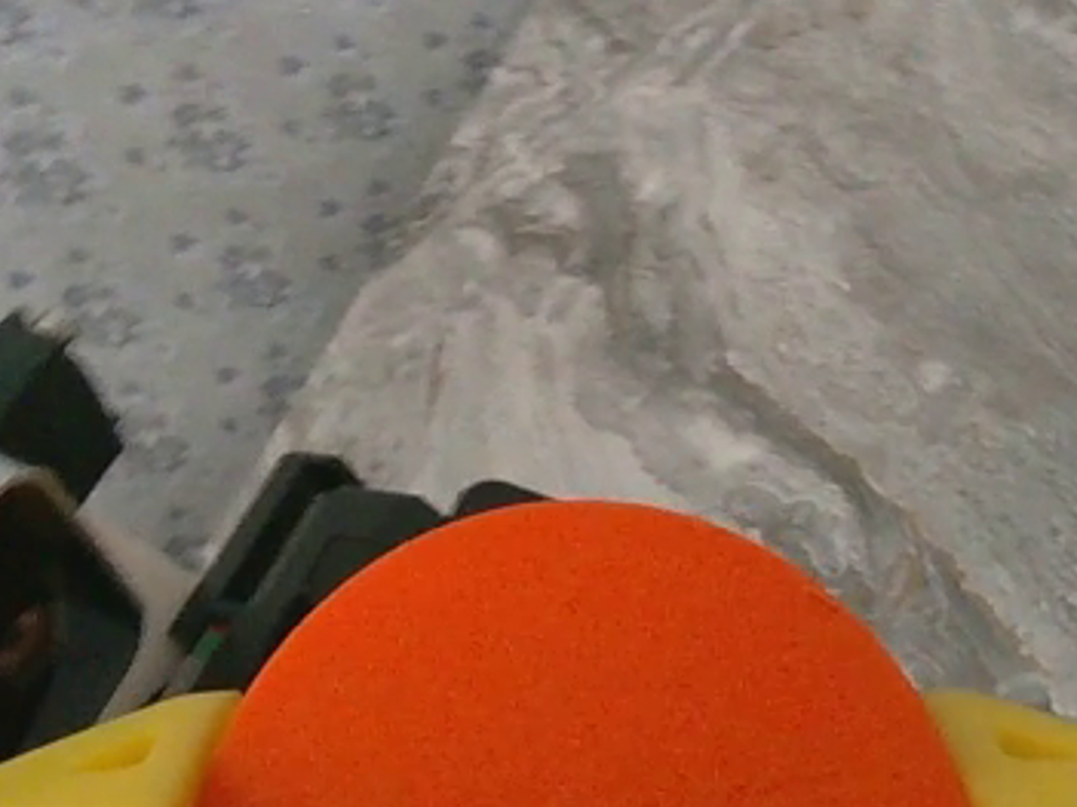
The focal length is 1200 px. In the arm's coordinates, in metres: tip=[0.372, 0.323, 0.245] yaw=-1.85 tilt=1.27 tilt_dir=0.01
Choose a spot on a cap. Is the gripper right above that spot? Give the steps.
Cap: pixel (584, 799)
Spot straight below the gripper: (573, 761)
Gap right in the image: about 0.017 m
Gap up in the image: about -0.011 m
Image right, in the arm's axes = (cos(yaw), sin(yaw)) = (cos(-1.85), sin(-1.85)) = (-0.276, -0.961)
Image up, in the arm's axes = (-sin(yaw), cos(yaw)) = (0.961, -0.276)
Move = gap right * image right + gap up * image up = 0.017 * (-0.276, -0.961) + (-0.011) * (0.961, -0.276) = (-0.015, -0.013) m
New position = tip + move = (0.372, 0.323) + (-0.015, -0.013) = (0.357, 0.310) m
Distance to move = sqrt((-0.015)^2 + (-0.013)^2) = 0.01985 m
Lined up (within 0.02 m)? 0.01985 < 0.02, so yes
